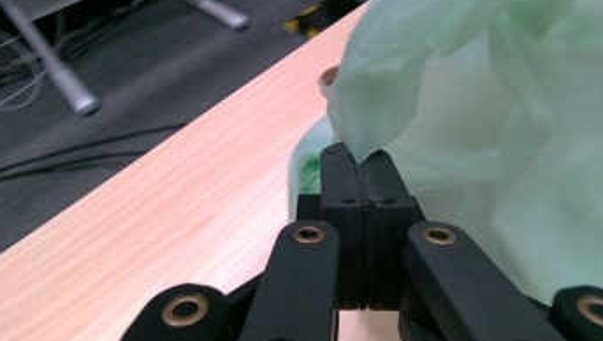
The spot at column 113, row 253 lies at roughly 0.3 m from the camera.
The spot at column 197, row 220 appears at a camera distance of 0.3 m.
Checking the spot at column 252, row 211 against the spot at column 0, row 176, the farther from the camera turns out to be the spot at column 0, row 176.
